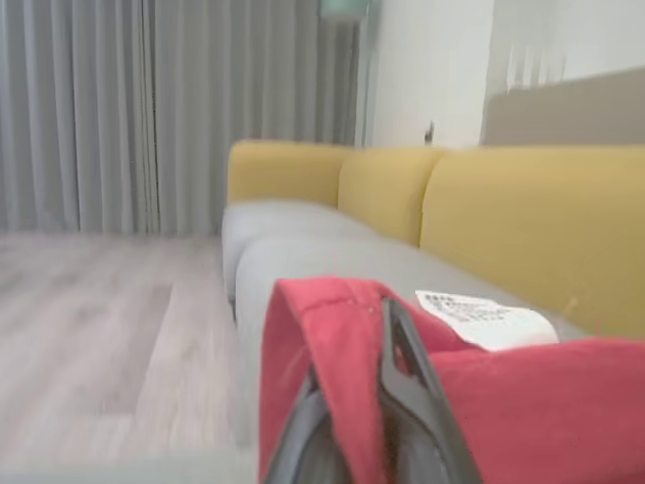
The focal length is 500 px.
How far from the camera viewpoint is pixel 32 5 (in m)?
3.247

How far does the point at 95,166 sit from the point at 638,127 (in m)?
3.200

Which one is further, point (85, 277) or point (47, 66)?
point (47, 66)

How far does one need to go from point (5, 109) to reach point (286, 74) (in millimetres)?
1781

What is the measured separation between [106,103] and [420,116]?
82.46 inches

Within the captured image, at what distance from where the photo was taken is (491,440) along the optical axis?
106 millimetres

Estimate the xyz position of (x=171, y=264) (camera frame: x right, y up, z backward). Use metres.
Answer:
(-0.774, -0.124, -2.668)

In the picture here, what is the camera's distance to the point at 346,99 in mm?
3715

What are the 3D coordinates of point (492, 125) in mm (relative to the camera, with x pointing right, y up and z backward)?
(641, 440, -1868)

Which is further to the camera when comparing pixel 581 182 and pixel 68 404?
pixel 68 404

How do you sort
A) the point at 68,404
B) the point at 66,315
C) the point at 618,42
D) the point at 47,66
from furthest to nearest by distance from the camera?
1. the point at 47,66
2. the point at 66,315
3. the point at 618,42
4. the point at 68,404

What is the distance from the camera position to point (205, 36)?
3461 mm

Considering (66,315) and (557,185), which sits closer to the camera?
(557,185)

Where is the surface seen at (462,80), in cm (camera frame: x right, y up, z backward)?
(58.9, 67.5, -209.3)

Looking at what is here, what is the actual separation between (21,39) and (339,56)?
2.006 meters

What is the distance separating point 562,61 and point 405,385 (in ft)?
7.086

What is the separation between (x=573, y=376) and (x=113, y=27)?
3.780 m

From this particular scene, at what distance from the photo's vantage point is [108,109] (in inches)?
134.38

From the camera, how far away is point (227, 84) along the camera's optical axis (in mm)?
3532

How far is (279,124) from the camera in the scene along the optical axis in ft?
11.925

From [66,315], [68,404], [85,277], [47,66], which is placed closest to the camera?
[68,404]

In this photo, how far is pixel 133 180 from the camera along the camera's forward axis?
137.93 inches

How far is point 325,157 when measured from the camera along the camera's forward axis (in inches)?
111.10
